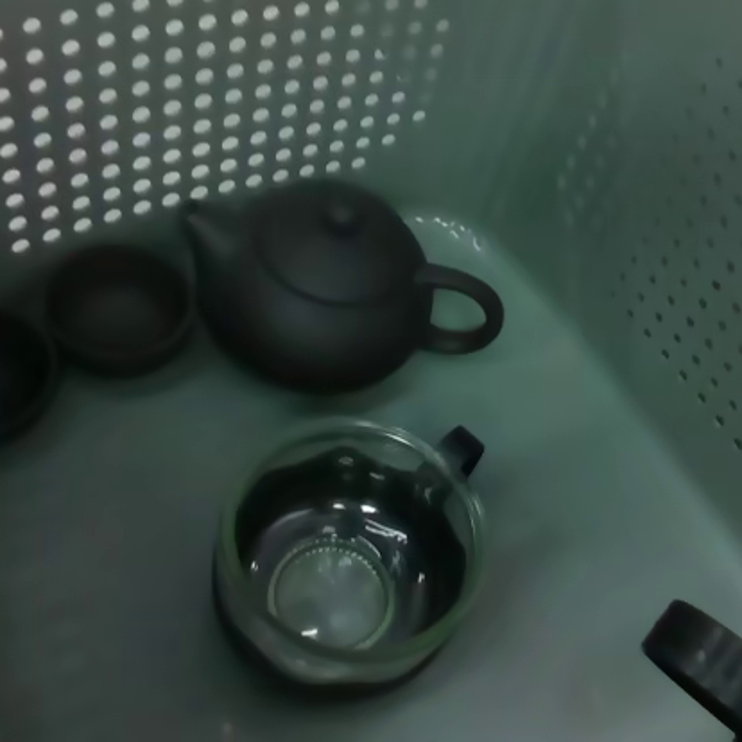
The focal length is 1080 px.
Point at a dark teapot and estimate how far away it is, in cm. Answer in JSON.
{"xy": [319, 284], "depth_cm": 35.4}
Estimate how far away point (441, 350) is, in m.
0.41
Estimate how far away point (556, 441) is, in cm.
40.5
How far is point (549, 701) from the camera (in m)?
0.35
